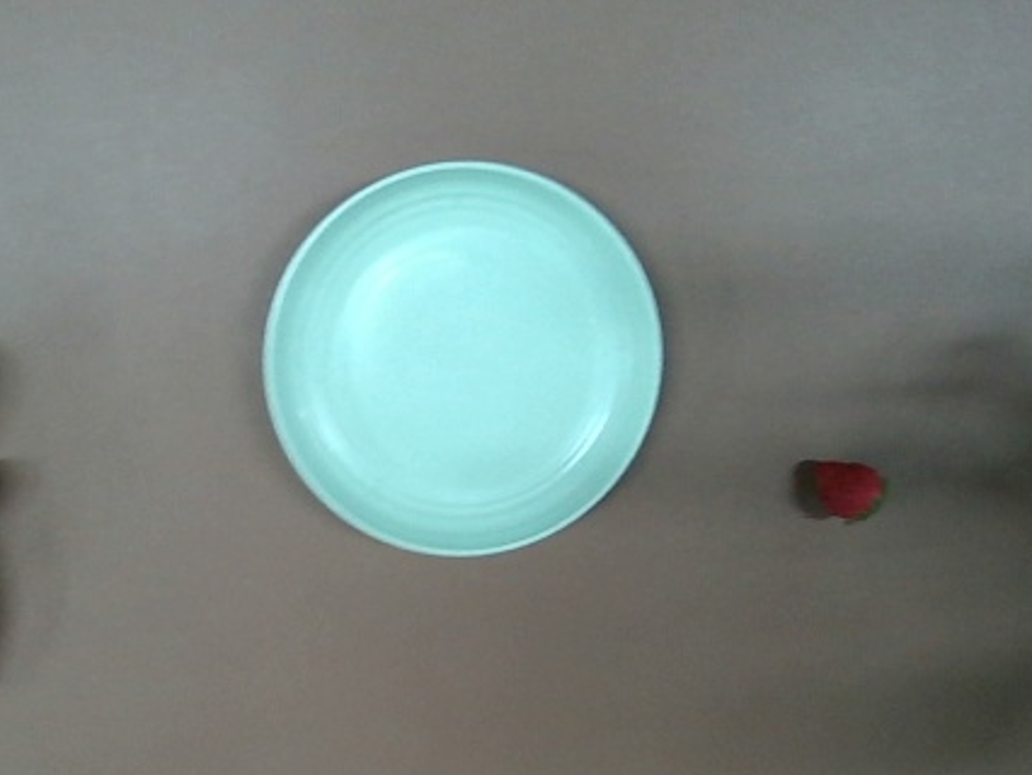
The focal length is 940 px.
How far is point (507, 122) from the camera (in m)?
0.459
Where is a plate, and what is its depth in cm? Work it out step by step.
Location: (463, 342)
Edges: (265, 359), (660, 359)
Span in the image = 660 - 265 = 395 px
Physical span ≈ 19.9 cm
Depth = focal length * physical span / span in the image = 940 * 19.9 / 395 = 47.4 cm
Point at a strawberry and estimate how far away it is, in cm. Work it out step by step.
Location: (834, 488)
Edges: (799, 487), (883, 495)
Span in the image = sqrt((883 - 799)^2 + (495 - 487)^2) = 84 px
Physical span ≈ 4.7 cm
Depth = focal length * physical span / span in the image = 940 * 4.7 / 84 = 52.6 cm
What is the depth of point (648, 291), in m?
0.458
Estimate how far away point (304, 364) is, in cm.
48.8
